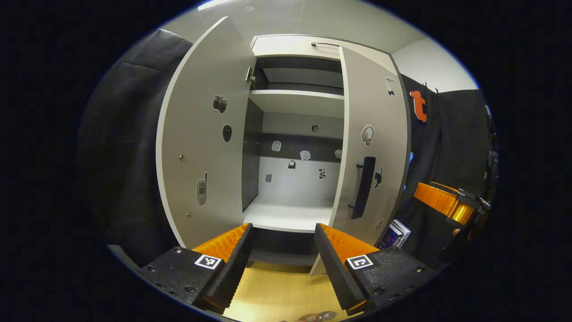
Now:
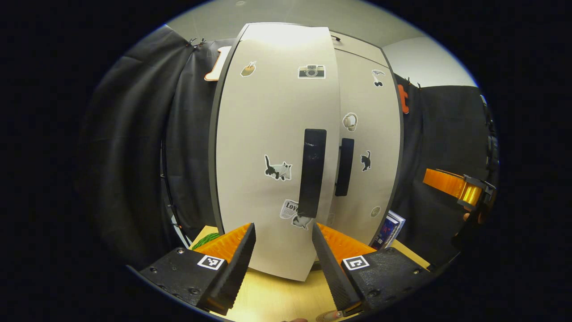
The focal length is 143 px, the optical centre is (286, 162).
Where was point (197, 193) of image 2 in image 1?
hidden
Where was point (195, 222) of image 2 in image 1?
hidden
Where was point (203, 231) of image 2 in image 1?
hidden
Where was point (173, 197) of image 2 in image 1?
hidden
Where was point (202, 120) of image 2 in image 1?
hidden
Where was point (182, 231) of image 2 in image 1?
hidden
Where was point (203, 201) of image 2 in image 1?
hidden
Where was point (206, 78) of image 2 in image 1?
hidden
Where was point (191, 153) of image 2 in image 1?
hidden
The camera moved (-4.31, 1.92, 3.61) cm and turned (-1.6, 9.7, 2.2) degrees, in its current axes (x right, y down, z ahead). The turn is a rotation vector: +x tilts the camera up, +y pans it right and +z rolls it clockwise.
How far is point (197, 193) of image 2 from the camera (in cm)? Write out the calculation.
Match in image 1: hidden, so can't triangulate
Estimated depth ≈ 62.2 cm
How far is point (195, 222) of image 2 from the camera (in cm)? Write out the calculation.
Match in image 1: hidden, so can't triangulate
Estimated depth ≈ 63.4 cm
